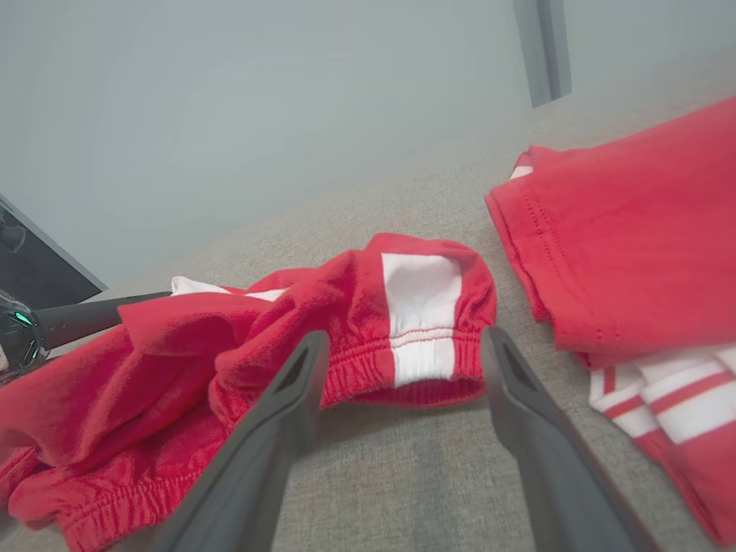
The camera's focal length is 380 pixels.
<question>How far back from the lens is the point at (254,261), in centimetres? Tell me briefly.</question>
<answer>The depth of the point at (254,261) is 32.8 cm.</answer>
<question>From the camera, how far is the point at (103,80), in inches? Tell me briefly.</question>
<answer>The distance between the lens and the point at (103,80) is 25.4 in.</answer>
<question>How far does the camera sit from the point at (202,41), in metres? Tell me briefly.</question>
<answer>Seen from the camera, the point at (202,41) lies at a depth of 0.607 m.</answer>
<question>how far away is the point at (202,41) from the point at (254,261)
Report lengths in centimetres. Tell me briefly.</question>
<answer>Straight-line distance, the point at (254,261) to the point at (202,41): 46.4 cm.</answer>
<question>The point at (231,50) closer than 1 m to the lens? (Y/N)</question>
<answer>Y.</answer>
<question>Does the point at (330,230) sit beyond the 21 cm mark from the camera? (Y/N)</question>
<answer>Y.</answer>
